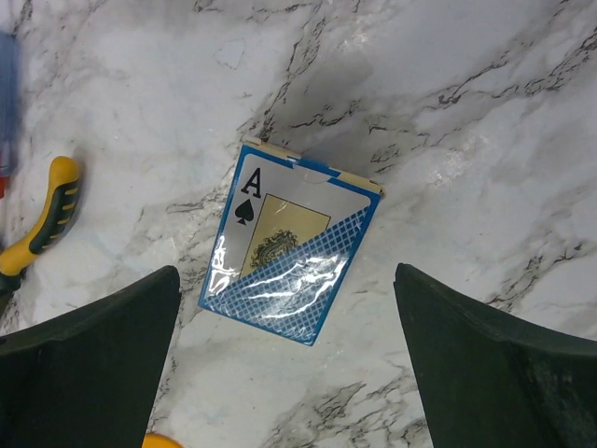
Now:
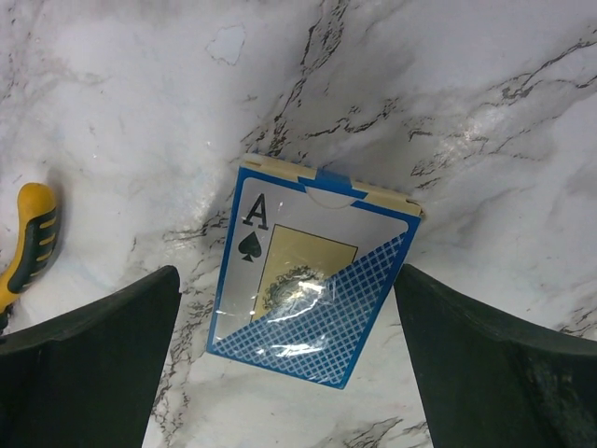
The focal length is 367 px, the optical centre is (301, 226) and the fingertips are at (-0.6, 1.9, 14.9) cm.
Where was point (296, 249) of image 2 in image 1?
[281, 216]
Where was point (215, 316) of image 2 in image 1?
[209, 272]
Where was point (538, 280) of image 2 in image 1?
[474, 254]
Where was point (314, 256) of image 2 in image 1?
[296, 222]
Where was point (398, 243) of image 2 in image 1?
[362, 215]
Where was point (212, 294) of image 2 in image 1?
[204, 260]
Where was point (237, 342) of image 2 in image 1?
[225, 297]
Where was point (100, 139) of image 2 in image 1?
[121, 124]
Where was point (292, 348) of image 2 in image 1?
[271, 303]
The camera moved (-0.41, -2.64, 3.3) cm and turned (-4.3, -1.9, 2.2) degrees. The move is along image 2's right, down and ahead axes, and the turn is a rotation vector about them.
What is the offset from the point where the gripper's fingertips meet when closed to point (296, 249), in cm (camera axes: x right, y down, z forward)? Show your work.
Match in image 1: (281, 216)
Lens distortion: small
Without the rotation = (281, 216) rotated by (4.3, 1.9, -2.2) degrees = (292, 189)
Parallax in y = 189 − 249 = -60 px
Pixels from centre = 189 − 226 = -37 px
Depth = (focal length × move down − pixels from centre × move ahead) ÷ parallax = (367 × (-2.64) − (-37) × 3.3) ÷ (-60) = (-968.88 − (-122.1)) ÷ (-60) = -846.78 ÷ (-60) = 14.1 cm
Right of the camera = (x − centre x) × depth ÷ focal length = (296 − 301) × 14.1 ÷ 367 = -0.2 cm
Down from the camera = (y − centre y) × depth ÷ focal length = (249 − 226) × 14.1 ÷ 367 = 0.9 cm
Offset = (right, down, depth) − fingertips = (-0.2, 0.9, 14.1) − (-0.6, 1.9, 14.9) = (0.4, -1.0, -0.8) cm
Between the fingers? maybe
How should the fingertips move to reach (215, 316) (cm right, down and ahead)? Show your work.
Match in image 1: (209, 272)
Lens distortion: small
Without the rotation = (209, 272) rotated by (4.3, 1.9, -2.2) degrees = (224, 247)
Parallax in y = 247 − 316 = -69 px
Pixels from centre = 247 − 226 = 21 px
Depth = (focal length × move down − pixels from centre × move ahead) ÷ parallax = (367 × (-2.64) − 21 × 3.3) ÷ (-69) = (-968.88 − 69.3) ÷ (-69) = -1038.18 ÷ (-69) = 15.0 cm
Right of the camera = (x − centre x) × depth ÷ focal length = (215 − 301) × 15.0 ÷ 367 = -3.5 cm
Down from the camera = (y − centre y) × depth ÷ focal length = (316 − 226) × 15.0 ÷ 367 = 3.7 cm
Offset = (right, down, depth) − fingertips = (-3.5, 3.7, 15.0) − (-0.6, 1.9, 14.9) = (-2.9, 1.8, 0.1) cm
Between the fingers? maybe
